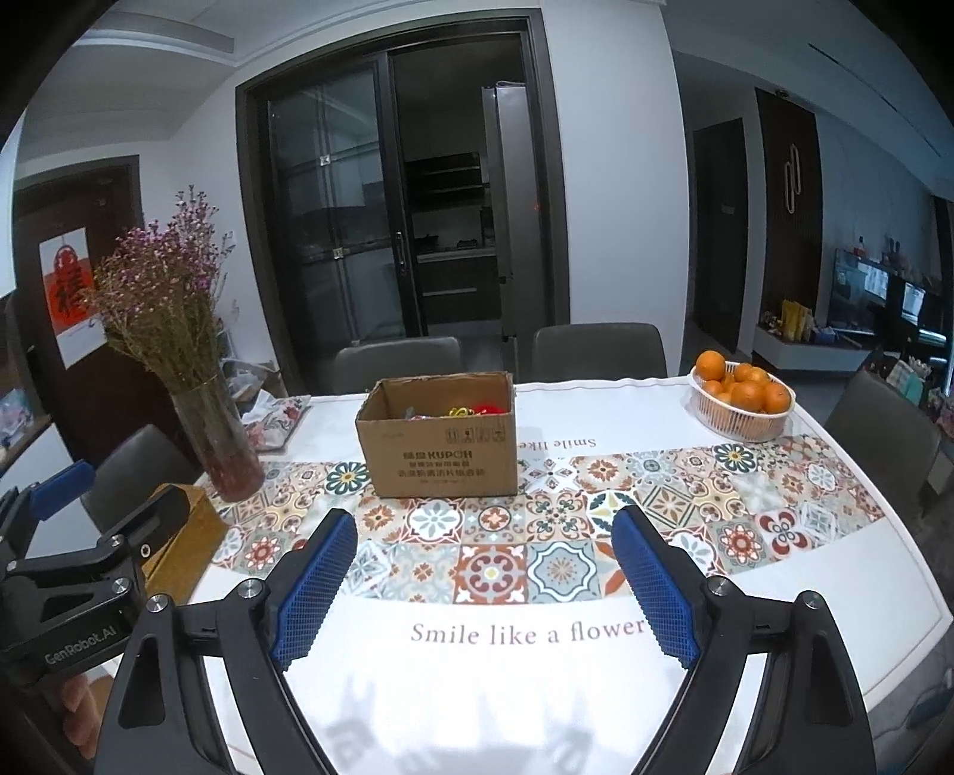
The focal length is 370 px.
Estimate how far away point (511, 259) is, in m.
1.73
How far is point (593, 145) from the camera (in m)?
1.20
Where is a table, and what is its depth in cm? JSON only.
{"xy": [537, 686], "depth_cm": 30.4}
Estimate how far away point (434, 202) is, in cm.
333.8
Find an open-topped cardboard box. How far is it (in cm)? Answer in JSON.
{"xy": [442, 453], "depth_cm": 52.6}
